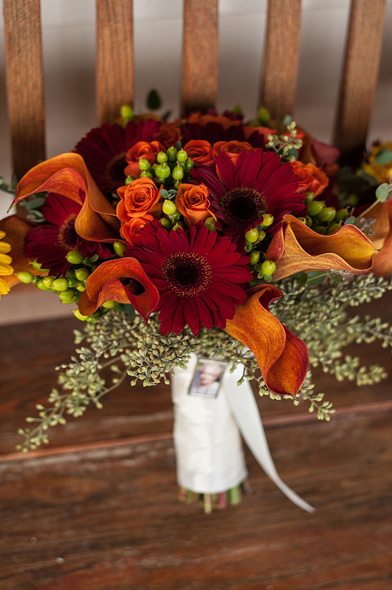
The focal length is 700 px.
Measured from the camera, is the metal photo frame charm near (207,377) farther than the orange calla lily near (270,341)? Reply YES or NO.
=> YES.
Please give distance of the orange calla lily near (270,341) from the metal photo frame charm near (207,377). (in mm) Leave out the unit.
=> 131
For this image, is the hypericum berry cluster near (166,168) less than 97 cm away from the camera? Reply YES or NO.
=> YES.
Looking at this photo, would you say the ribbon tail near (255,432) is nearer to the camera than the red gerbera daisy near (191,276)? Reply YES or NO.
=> NO.
